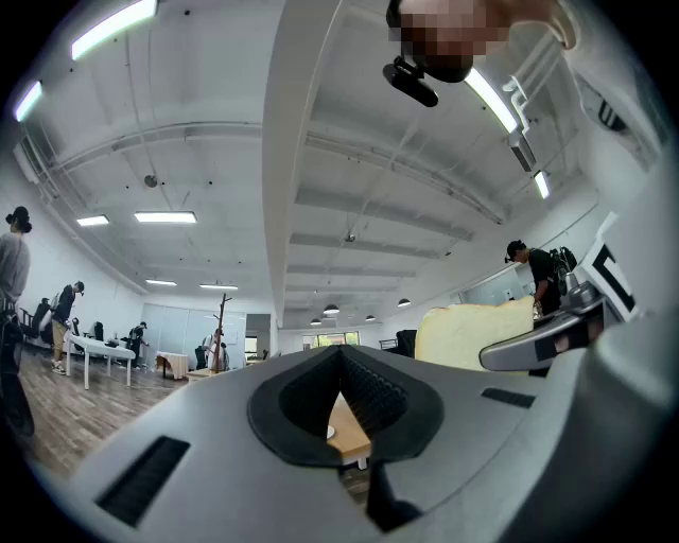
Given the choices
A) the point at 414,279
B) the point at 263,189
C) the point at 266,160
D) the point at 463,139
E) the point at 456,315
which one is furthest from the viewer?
the point at 414,279

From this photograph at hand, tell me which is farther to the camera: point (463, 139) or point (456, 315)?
point (463, 139)

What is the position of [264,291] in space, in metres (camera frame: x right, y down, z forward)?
(-2.911, 0.847, 5.911)

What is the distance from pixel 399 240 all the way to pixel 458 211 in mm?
1932

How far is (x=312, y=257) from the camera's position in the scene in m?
5.13

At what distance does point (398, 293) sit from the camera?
7726 millimetres

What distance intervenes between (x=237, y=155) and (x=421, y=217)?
4.30m

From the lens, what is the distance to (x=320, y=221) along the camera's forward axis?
3.77 m

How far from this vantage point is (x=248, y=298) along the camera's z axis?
557.6 centimetres

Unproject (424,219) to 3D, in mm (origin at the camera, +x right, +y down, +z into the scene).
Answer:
(2305, -1364, 3928)

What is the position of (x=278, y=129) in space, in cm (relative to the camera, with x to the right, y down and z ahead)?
(-33.9, -78.0, 69.6)

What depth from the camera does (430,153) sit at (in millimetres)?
2090

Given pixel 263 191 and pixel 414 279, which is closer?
pixel 263 191

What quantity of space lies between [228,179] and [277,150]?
238.1cm

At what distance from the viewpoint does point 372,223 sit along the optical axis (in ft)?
13.16

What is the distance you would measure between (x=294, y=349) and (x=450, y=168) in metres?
7.76

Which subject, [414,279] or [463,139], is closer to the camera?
[463,139]

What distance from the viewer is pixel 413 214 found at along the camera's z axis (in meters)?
3.73

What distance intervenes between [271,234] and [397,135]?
87.84 inches

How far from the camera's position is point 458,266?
5868 mm

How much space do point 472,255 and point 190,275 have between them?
11209mm

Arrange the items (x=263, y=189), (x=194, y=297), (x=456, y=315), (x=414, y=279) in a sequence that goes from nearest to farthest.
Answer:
1. (x=456, y=315)
2. (x=263, y=189)
3. (x=194, y=297)
4. (x=414, y=279)

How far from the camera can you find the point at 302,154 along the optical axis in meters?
2.21
